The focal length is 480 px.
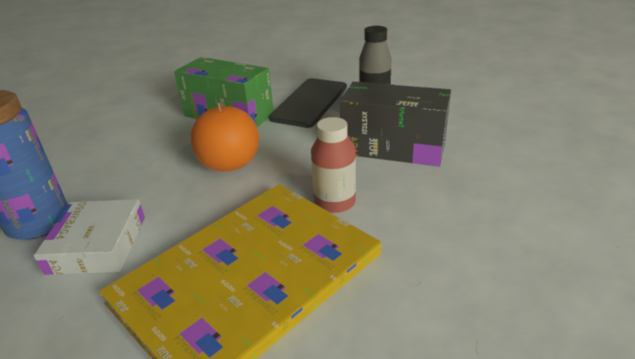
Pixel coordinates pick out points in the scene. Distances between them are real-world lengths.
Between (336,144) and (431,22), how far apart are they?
678mm

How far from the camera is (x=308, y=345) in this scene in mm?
387

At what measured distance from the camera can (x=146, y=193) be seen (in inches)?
22.51

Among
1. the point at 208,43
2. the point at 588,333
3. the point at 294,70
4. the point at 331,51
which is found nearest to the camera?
the point at 588,333

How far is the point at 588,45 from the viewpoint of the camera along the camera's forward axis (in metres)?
0.88

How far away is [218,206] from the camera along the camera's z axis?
544 mm

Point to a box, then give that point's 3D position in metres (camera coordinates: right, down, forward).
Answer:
(225,87), at (-0.126, -0.125, 0.660)

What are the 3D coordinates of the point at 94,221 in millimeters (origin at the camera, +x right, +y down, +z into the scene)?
(-226, 42, 489)

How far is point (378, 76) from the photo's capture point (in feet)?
2.10

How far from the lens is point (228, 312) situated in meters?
0.40

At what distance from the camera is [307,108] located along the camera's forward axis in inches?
28.20

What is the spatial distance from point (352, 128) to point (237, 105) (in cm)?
17.4

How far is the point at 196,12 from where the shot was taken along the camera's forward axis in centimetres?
120.2

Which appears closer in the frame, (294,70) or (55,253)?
(55,253)

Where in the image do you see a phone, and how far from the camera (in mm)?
(308, 102), 731 mm

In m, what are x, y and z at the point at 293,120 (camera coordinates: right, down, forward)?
(-0.035, -0.084, 0.686)

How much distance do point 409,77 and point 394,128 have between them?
26.7 centimetres

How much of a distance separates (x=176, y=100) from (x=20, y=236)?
345mm

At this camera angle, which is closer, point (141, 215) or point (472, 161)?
point (141, 215)
